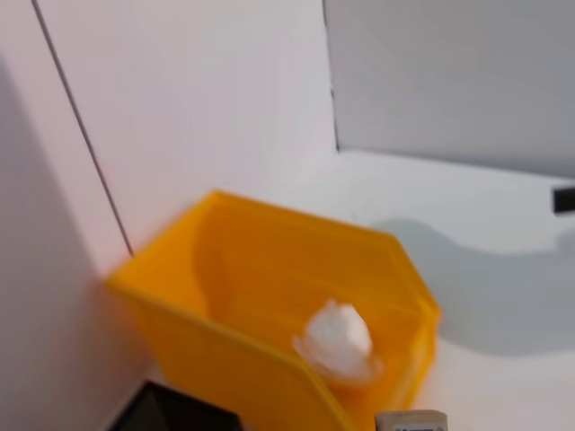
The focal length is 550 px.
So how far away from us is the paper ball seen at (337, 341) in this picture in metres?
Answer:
0.425 m.
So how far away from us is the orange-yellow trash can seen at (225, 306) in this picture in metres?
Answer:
0.532 m.
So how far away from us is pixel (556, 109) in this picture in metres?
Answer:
0.629 m.
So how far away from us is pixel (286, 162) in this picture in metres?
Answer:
0.657 m.
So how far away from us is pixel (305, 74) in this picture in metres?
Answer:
0.663 m.
